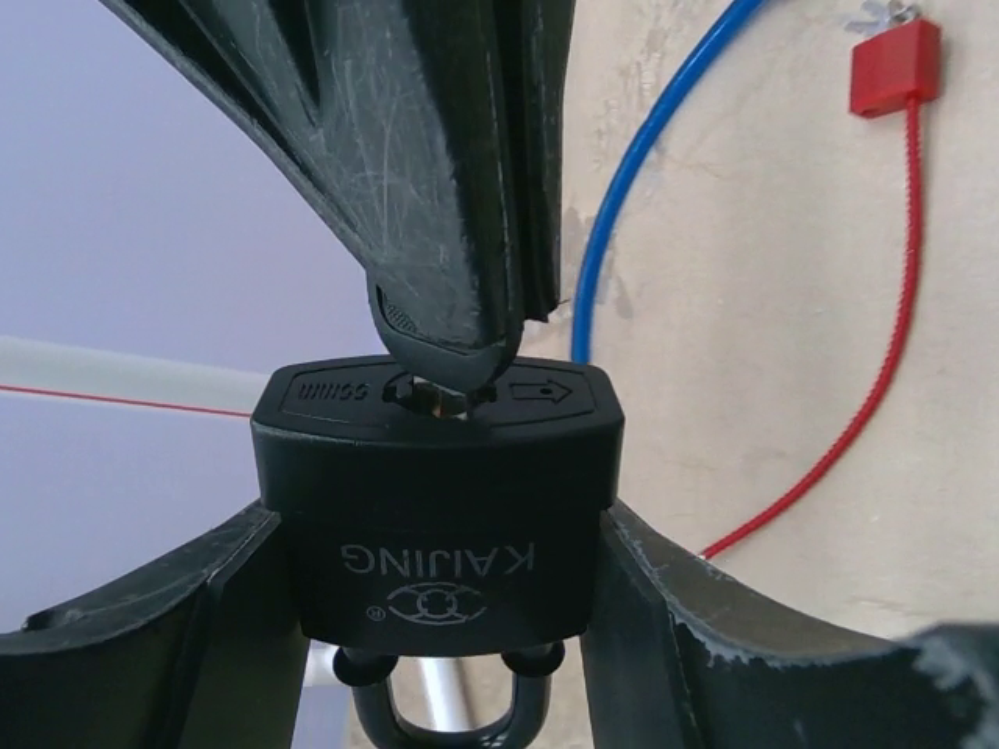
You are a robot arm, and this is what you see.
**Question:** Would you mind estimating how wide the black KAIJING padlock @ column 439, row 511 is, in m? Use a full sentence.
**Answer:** To grasp the black KAIJING padlock @ column 439, row 511, the gripper must open about 0.053m.

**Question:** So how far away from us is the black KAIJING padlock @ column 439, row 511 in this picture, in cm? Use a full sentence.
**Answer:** The depth of the black KAIJING padlock @ column 439, row 511 is 9.9cm.

